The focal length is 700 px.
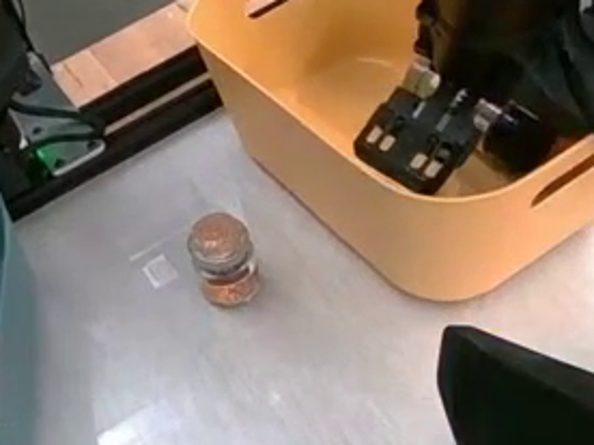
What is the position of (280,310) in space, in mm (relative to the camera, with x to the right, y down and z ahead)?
(-12, 58, 468)

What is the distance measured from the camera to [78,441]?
417 millimetres

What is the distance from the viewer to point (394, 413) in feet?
1.356

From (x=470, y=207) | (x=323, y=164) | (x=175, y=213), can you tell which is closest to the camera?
(x=470, y=207)

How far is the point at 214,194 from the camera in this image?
21.52 inches

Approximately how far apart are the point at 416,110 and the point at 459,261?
0.089 metres

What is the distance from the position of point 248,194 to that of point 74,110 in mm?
192

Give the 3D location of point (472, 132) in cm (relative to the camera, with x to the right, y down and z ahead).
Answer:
(9.5, -5.1, 42.0)

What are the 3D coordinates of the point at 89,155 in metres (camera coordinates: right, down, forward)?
(-0.176, -0.057, 0.573)

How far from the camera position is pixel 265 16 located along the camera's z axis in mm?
564

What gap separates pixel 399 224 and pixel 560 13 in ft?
0.406

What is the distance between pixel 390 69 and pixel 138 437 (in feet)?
1.186

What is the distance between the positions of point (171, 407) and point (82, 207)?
0.205 metres

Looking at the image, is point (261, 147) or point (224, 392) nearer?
point (224, 392)

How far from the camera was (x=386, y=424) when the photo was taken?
41.0 cm

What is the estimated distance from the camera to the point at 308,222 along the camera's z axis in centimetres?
51.6

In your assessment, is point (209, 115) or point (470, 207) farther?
point (209, 115)

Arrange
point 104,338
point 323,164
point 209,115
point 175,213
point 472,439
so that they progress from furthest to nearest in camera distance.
point 209,115 > point 175,213 > point 104,338 > point 323,164 > point 472,439

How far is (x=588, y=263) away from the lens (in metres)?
0.468

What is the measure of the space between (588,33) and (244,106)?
0.211 metres

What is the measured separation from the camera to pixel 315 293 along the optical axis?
474mm

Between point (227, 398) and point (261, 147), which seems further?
point (261, 147)

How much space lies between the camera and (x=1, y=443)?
0.350m
